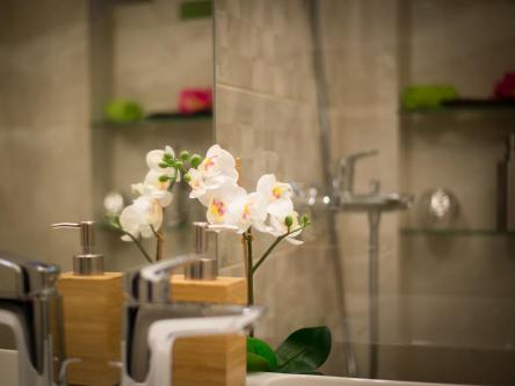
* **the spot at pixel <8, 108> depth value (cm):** 128
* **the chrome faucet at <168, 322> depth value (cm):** 98
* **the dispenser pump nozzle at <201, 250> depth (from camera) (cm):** 111
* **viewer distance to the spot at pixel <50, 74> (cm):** 129
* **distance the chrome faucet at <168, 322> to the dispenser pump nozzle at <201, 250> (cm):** 14
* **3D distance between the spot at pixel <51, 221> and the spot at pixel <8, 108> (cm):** 14
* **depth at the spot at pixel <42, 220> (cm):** 128
